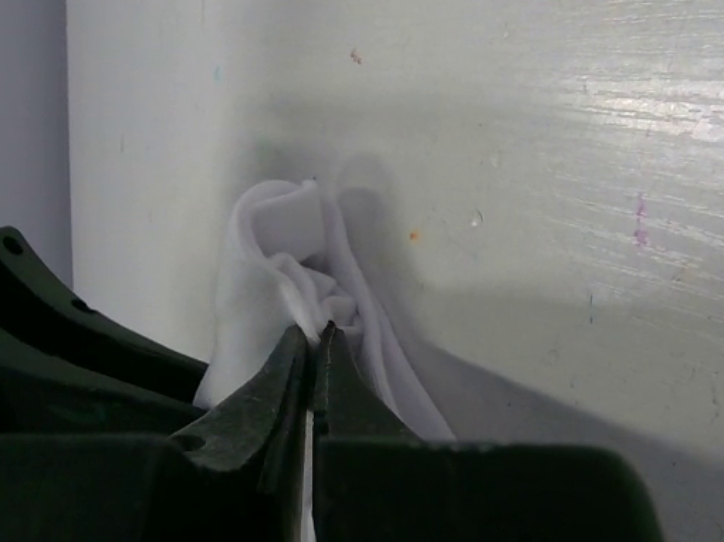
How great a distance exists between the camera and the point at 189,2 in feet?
0.856

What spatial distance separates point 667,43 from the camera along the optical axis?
9.2cm

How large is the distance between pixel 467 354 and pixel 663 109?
0.214ft

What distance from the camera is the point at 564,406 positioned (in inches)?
4.40

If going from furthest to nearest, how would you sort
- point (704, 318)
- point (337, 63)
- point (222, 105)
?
point (222, 105)
point (337, 63)
point (704, 318)

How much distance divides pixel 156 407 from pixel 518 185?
0.117 m

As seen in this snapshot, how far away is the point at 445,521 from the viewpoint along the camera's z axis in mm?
31

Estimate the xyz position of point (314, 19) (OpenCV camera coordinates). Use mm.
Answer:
(-15, -79, 175)

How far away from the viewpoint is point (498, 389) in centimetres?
12.5

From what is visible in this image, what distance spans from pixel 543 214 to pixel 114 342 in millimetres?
142

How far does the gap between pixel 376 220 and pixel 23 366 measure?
107 millimetres

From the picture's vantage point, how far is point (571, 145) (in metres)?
0.107

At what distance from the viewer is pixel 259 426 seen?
8.1cm

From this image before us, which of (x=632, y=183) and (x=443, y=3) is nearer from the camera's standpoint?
(x=632, y=183)

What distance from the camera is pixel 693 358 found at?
0.092 m

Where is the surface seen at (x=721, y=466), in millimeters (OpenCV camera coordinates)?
(57, 31, 90)

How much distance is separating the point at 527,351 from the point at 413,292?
3.7 centimetres

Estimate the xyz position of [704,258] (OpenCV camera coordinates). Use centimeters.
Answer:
(5.4, -0.2, 9.0)

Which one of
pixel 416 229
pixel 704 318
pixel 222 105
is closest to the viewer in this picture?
pixel 704 318

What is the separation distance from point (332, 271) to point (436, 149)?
0.048 metres

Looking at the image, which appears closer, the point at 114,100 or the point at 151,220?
the point at 151,220

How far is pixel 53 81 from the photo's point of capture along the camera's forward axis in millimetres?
567

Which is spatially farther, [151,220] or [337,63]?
[151,220]
